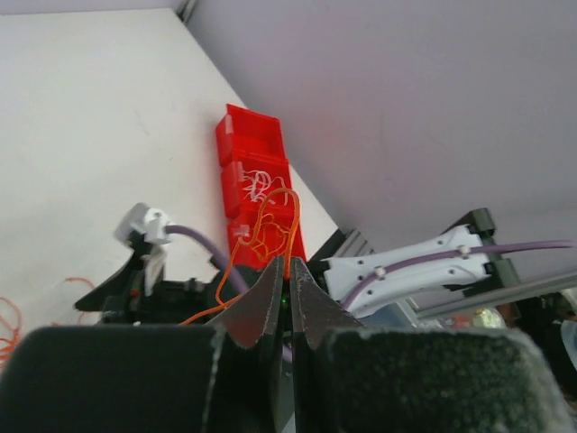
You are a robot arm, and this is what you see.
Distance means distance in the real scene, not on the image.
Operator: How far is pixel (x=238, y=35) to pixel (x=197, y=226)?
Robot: roughly 0.520 metres
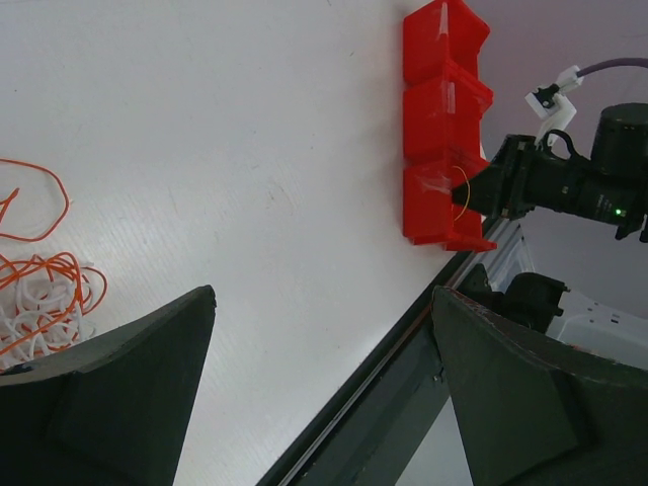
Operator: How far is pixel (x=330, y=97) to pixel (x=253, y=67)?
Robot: roughly 0.111 metres
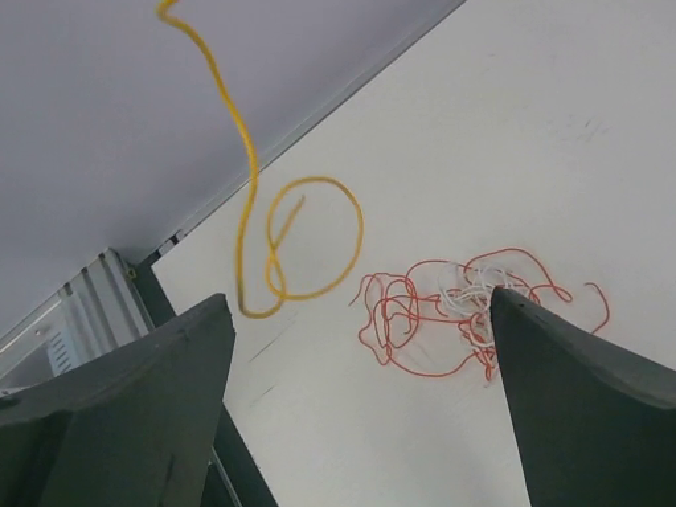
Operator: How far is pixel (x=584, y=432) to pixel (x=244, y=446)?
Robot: roughly 0.464 metres
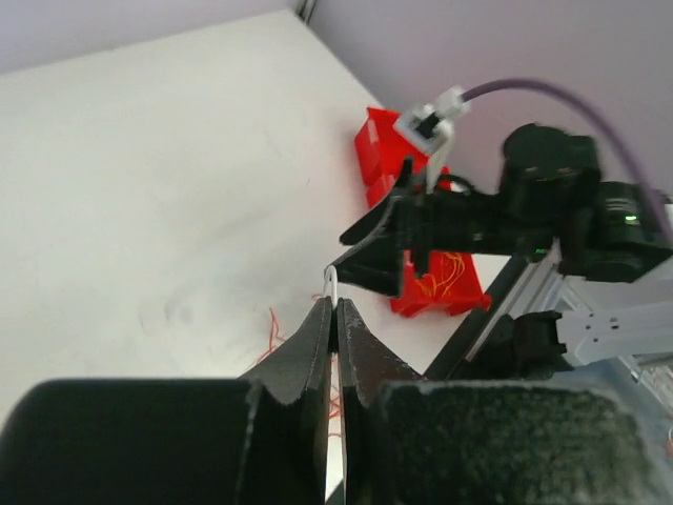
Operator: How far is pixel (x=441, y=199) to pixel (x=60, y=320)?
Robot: roughly 0.427 metres
